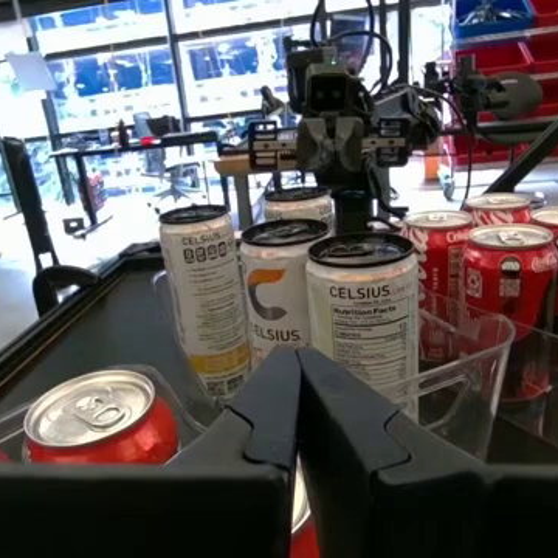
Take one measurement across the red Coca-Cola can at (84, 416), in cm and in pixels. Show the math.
True span ≈ 6.9 cm
Opposite edges: (27, 416), (174, 416)
Span in pixels = 174 − 27 = 147 px
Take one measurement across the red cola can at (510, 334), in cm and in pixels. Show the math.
True span ≈ 13.3 cm
Opposite edges: (510, 225), (510, 402)
Span in pixels = 402 − 225 = 177 px
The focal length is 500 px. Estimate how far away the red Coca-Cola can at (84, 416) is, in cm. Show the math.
Depth = focal length × true span ÷ span in pixels = 500 × 6.9 ÷ 147 = 23.5 cm
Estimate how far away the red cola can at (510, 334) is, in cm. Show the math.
Depth = focal length × true span ÷ span in pixels = 500 × 13.3 ÷ 177 = 37.6 cm
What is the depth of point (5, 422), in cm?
45.1
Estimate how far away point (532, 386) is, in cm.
36.7
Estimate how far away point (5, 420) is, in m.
0.451
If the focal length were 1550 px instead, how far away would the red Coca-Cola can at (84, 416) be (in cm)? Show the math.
Depth = focal length × true span ÷ span in pixels = 1550 × 6.9 ÷ 147 = 72.8 cm
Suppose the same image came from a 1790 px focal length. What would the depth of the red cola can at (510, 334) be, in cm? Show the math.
Depth = focal length × true span ÷ span in pixels = 1790 × 13.3 ÷ 177 = 134.5 cm
